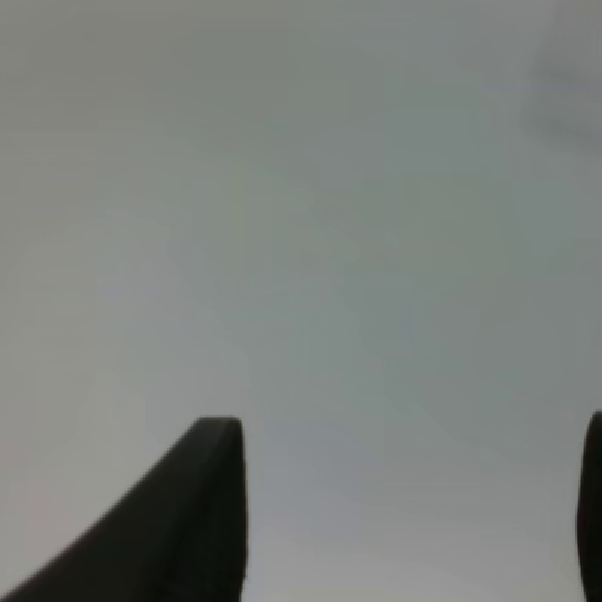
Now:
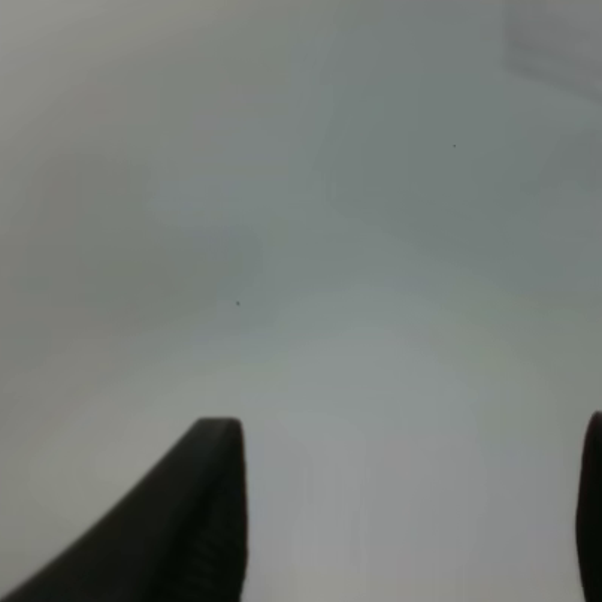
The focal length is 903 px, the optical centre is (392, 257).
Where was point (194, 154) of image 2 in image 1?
[179, 379]
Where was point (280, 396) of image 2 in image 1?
out of view
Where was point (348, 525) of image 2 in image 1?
out of view
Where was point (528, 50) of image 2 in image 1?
out of view
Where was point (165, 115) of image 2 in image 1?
[137, 314]
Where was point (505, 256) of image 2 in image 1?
hidden
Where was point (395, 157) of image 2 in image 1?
[446, 357]
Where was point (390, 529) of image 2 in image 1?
out of view
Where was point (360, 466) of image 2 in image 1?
out of view
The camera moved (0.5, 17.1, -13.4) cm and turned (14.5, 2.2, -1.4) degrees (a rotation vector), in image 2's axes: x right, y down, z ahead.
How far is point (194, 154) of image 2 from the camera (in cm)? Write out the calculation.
In image 1: (179, 379)
Lens distortion: small
Corrected for the turn = (179, 379) rotated by (-14.5, -2.2, 1.4) degrees = (119, 622)
Shift in y = 622 - 154 = 468 px
Pixels from centre = 622 - 257 = 365 px
Depth = (focal length · move down - pixels from centre · move ahead) / shift = (903 · 17.1 - 365 · (-13.4)) / 468 = (15441.3 - (-4891)) / 468 = 20332.3 / 468 = 43.4 cm
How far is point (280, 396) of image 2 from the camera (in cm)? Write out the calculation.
In image 1: out of view, so can't triangulate
Estimated depth ≈ 36.9 cm
